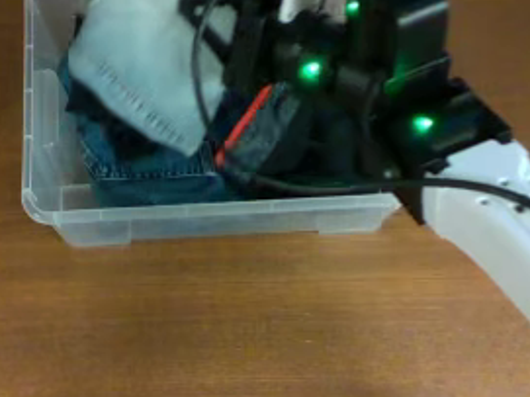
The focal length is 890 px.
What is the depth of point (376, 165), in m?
0.60
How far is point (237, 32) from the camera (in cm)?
69.3
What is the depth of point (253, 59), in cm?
65.0
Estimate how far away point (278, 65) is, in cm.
66.7
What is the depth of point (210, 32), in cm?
71.3
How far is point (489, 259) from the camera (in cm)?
53.8
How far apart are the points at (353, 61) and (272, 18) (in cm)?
6.6
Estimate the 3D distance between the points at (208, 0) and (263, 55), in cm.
7.8
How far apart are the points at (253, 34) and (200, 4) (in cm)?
8.5
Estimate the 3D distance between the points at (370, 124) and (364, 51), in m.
0.05
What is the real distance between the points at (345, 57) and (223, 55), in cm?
10.6
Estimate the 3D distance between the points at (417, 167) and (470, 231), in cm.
5.1
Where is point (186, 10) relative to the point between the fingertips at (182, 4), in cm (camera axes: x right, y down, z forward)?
0.3, 0.6, -0.6
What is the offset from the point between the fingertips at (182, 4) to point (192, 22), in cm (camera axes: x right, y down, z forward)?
0.8, 1.6, -0.7
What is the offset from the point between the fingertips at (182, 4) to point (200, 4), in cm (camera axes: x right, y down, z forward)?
1.4, 0.4, -1.8
